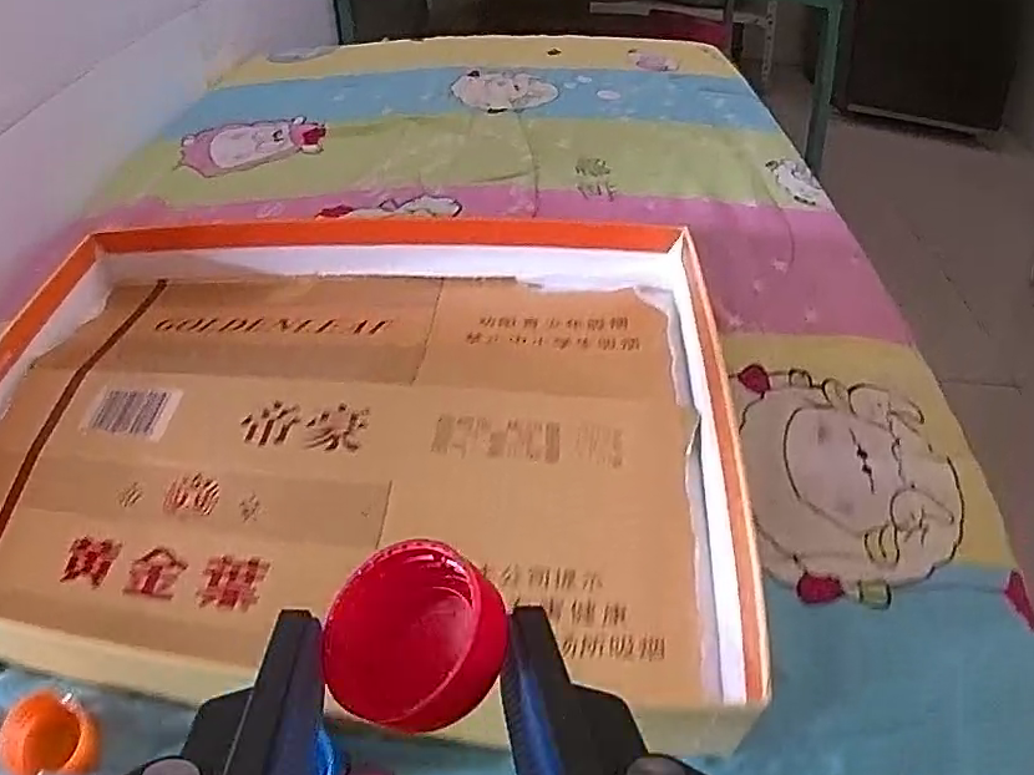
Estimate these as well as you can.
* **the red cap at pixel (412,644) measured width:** 27 millimeters
